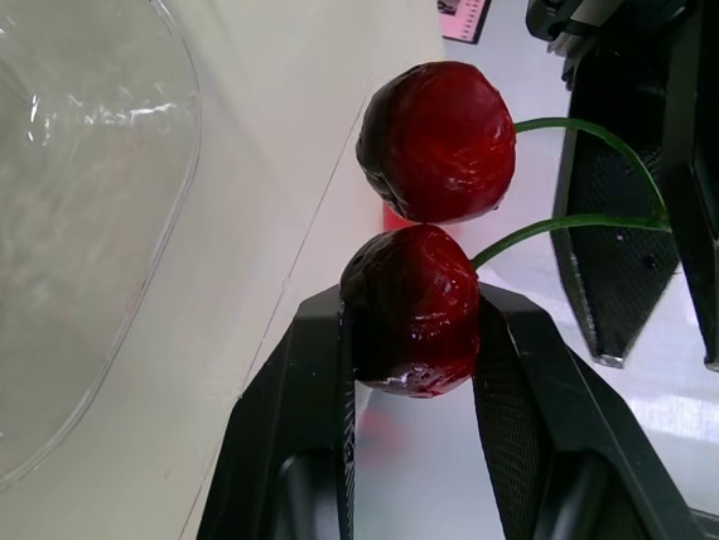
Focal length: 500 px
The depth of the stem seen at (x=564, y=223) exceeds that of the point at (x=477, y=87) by 1 inch.
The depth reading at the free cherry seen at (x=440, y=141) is 3 inches.
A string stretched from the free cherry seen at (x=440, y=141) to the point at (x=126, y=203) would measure 8 inches.
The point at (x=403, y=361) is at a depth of 3 inches.
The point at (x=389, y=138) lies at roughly 3 inches from the camera.
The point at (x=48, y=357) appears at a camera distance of 8 inches.
